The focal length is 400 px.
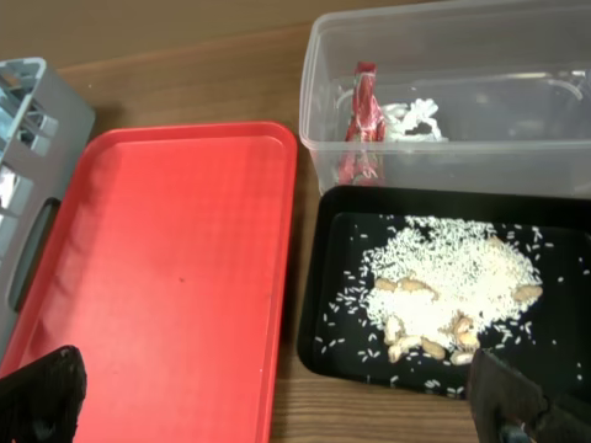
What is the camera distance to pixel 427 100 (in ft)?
1.526

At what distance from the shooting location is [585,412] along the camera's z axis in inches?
2.60

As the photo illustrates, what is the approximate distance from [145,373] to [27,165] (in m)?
0.286

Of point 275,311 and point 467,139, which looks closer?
point 275,311

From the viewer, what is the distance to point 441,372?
0.354m

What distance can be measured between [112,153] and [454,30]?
0.447m

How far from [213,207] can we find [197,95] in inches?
7.59

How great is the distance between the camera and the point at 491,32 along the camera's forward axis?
42.5 cm

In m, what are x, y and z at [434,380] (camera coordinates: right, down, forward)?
(0.120, 0.138, 0.352)

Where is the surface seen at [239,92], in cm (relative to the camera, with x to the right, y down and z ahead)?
(-7.8, -17.9, 55.1)

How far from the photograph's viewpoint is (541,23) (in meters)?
0.410

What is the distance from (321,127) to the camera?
0.437 meters

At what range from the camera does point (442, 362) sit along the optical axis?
35.7cm

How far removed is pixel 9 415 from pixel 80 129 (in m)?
0.563

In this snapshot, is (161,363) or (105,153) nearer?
(161,363)

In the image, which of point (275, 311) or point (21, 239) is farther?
point (21, 239)

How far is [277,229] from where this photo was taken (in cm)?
44.3

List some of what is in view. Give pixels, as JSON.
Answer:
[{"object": "clear tub", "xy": [514, 160]}]
